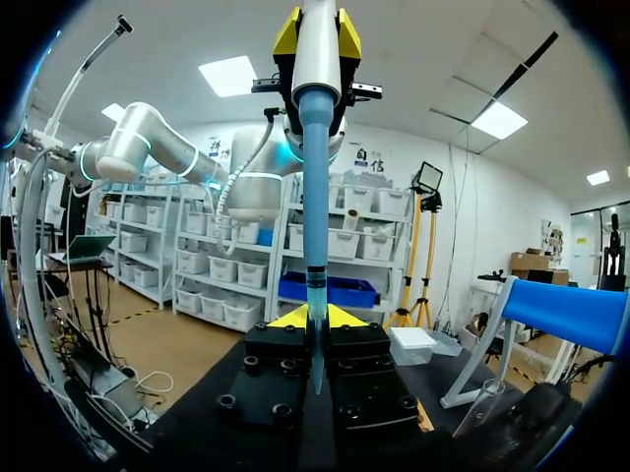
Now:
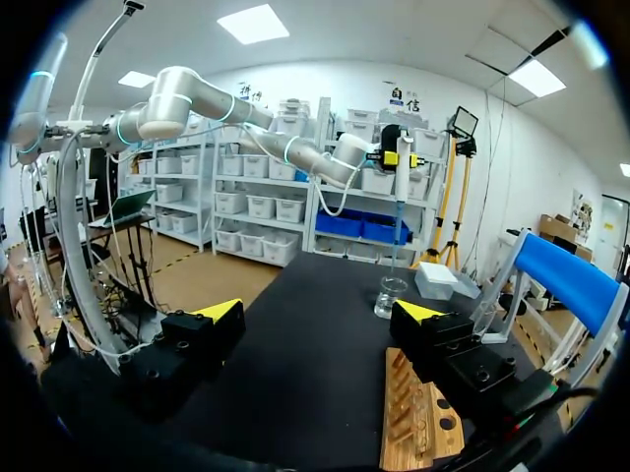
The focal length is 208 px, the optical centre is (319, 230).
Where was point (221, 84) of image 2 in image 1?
[192, 136]
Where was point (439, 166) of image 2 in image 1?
[404, 225]
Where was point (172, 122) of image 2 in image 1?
[127, 163]
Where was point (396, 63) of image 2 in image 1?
[362, 123]
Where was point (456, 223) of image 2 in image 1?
[425, 280]
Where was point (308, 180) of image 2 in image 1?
[271, 244]
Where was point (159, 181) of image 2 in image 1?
[125, 228]
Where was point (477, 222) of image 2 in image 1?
[447, 274]
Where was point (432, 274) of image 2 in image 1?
[407, 340]
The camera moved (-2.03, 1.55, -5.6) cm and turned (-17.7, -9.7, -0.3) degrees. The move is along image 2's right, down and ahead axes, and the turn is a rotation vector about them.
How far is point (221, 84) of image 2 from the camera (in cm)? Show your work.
Match in image 1: (192, 136)
Lens distortion: too large to triangulate
Estimated depth ≈ 233.0 cm
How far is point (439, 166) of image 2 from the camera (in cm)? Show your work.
Match in image 1: (404, 225)
Lens distortion: too large to triangulate
Estimated depth ≈ 183.5 cm
